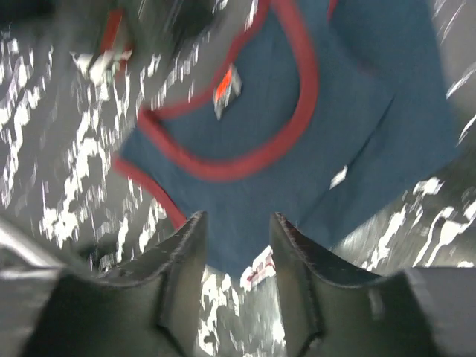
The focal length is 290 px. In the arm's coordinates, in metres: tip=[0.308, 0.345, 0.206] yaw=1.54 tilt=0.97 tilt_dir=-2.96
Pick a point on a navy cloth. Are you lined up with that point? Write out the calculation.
Navy cloth: at (381, 123)
Where the gripper would land if lowered vertically: (289, 209)
Error right in the picture ≈ 0.096 m
Error up in the picture ≈ 0.085 m
Picture right, in the arm's axes = (cos(yaw), sin(yaw)) = (cos(1.54), sin(1.54)) = (0.031, 1.000)
Picture up, in the arm's axes = (-sin(yaw), cos(yaw)) = (-1.000, 0.031)
Move = error right × picture right + error up × picture up = 0.096 × (0.031, 1.000) + 0.085 × (-1.000, 0.031) = (-0.082, 0.099) m
Target = tip + move = (0.308, 0.345) + (-0.082, 0.099) = (0.226, 0.444) m
Distance to move = √((-0.082)² + 0.099²) = 0.129 m
Lined up (within 0.02 m)? 0.129 ≥ 0.02, so no
